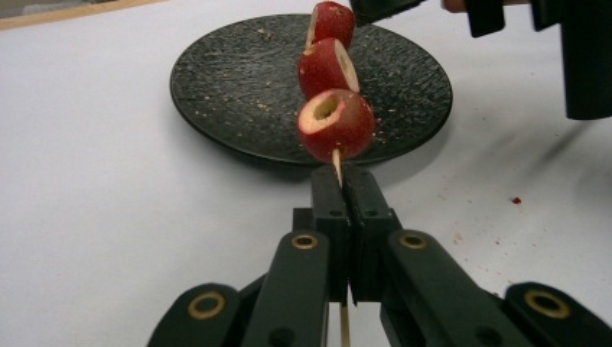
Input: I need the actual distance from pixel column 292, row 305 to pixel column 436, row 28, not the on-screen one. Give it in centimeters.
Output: around 39.4 cm
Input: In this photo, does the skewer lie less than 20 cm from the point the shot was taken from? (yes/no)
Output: yes
